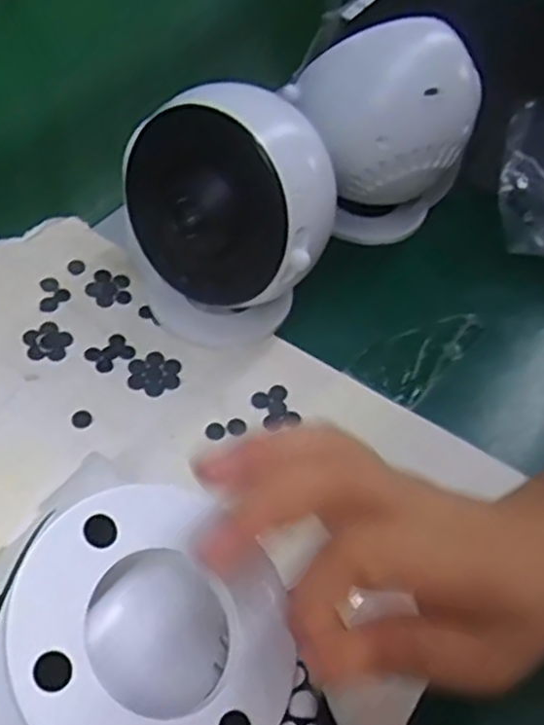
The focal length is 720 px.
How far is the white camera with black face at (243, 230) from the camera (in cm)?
38.6
